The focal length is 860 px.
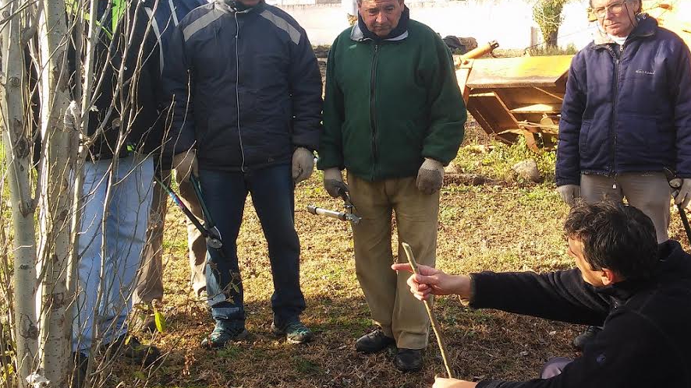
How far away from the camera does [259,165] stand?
13.6ft

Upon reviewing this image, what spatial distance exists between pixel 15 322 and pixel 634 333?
1769mm

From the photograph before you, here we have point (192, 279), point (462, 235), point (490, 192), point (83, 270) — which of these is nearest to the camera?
point (83, 270)

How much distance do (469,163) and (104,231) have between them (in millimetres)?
6670

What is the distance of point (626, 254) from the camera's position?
2472mm

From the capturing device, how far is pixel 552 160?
848 cm

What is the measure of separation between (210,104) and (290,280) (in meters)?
0.97

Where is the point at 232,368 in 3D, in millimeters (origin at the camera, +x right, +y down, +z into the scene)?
(-538, 828, 4125)

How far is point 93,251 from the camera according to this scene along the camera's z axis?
3859 mm

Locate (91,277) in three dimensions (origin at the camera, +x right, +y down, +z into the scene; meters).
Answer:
(-1.14, 0.38, 3.93)

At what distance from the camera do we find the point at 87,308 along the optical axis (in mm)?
3596

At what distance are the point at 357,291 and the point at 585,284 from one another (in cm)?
248

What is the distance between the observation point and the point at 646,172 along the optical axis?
4251 mm

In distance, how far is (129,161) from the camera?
4210mm

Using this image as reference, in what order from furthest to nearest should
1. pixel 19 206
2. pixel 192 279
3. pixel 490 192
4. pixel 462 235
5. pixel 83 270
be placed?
pixel 490 192, pixel 462 235, pixel 192 279, pixel 83 270, pixel 19 206

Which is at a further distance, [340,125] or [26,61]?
[340,125]

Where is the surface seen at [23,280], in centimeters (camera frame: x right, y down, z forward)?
(-91, 25, 249)

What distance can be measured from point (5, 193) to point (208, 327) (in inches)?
77.2

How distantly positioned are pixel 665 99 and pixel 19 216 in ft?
10.1

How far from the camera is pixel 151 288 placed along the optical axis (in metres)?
4.81

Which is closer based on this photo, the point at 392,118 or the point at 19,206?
the point at 19,206

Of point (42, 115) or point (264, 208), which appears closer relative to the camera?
point (42, 115)

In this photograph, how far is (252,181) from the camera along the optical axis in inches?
167
